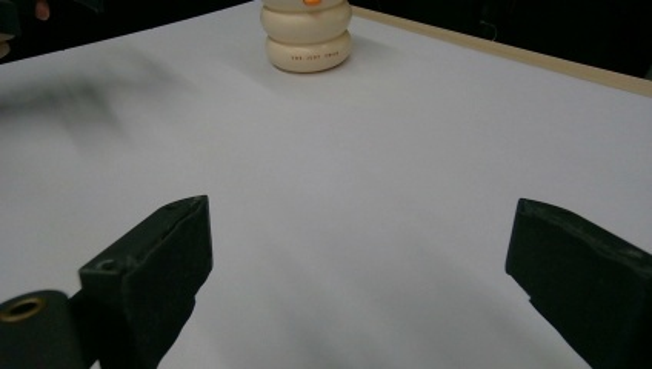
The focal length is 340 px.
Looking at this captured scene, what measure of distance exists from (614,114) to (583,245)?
0.31 metres

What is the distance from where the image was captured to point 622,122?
28.2 centimetres

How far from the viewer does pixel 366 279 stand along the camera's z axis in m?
0.19

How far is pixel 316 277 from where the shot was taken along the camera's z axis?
0.19 metres

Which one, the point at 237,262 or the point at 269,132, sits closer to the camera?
the point at 237,262

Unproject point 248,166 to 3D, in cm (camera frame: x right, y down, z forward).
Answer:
(-6.1, -1.4, 26.5)

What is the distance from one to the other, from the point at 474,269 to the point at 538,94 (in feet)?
0.75

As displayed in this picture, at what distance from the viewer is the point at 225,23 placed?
530 millimetres

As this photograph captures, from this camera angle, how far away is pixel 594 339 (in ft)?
0.22

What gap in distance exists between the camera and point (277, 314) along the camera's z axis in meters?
0.17

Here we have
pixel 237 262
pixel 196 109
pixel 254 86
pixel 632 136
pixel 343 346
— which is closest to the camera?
pixel 343 346

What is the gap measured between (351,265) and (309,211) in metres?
0.05

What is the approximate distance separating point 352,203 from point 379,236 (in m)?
0.03

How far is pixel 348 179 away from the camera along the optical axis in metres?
0.25

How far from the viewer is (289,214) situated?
22.6 cm

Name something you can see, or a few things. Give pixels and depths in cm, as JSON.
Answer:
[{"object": "holder", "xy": [308, 34], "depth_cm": 34.9}]

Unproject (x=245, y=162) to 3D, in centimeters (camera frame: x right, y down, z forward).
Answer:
(-6.5, -1.8, 26.9)
